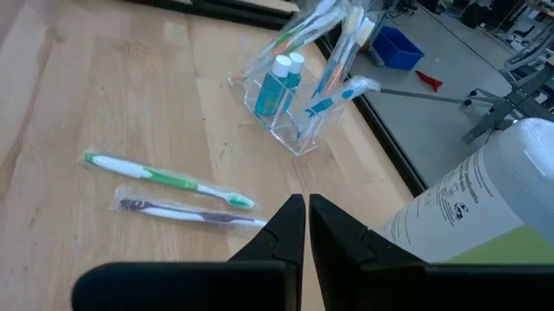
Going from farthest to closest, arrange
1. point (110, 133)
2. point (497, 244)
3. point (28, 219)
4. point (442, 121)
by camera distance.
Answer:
point (442, 121)
point (110, 133)
point (28, 219)
point (497, 244)

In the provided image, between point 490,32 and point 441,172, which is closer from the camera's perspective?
point 441,172

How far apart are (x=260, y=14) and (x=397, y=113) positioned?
2.08 metres

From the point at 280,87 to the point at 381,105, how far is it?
223.1cm

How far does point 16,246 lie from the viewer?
0.22m

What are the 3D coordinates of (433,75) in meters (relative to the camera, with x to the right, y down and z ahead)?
(1.846, -0.969, 3.301)

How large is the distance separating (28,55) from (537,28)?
6.77m

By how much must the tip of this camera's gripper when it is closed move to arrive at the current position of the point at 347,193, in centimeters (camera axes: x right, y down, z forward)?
(8.5, 3.3, 27.6)

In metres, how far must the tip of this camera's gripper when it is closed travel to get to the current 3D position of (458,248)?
0.15

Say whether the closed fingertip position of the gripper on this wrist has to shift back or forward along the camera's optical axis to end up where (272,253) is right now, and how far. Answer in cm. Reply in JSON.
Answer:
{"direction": "back", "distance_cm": 4.9}

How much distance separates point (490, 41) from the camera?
498.9 cm

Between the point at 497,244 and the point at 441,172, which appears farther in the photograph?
the point at 441,172

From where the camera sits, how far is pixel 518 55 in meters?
2.80

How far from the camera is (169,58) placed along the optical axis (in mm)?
444

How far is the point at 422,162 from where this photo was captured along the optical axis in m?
2.04

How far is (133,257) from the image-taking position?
24.6 cm

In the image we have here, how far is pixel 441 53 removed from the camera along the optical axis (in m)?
3.93

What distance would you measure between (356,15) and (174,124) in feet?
0.87

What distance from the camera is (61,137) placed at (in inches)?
11.63

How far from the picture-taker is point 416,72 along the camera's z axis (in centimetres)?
319.0

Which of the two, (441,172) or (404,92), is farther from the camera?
(404,92)

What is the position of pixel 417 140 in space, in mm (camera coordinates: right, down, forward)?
(1116, -131, 2227)

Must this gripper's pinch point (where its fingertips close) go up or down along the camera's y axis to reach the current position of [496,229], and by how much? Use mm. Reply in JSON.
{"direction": "down", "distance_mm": 28}

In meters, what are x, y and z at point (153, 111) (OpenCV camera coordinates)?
(-0.163, -0.058, 0.362)

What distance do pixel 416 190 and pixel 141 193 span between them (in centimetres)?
38.1

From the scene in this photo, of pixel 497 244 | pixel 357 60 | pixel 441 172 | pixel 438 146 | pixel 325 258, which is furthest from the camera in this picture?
pixel 357 60

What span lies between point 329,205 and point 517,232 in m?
0.15
